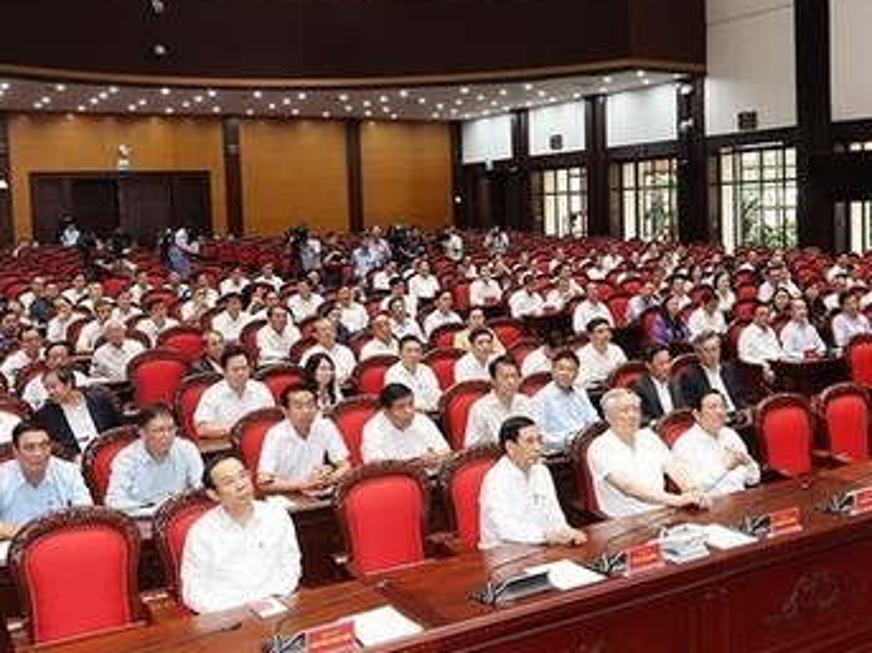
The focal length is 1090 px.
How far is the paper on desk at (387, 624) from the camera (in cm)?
341.0
